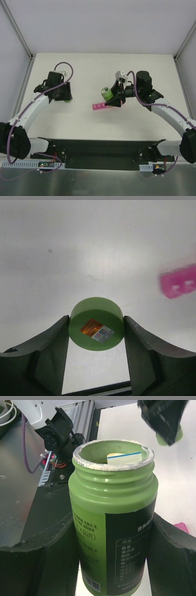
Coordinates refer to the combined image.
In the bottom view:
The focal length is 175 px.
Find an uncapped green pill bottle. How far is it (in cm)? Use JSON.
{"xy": [110, 497], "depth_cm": 8.1}
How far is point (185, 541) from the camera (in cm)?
7.8
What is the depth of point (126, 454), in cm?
10.2
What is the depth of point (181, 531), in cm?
9.3
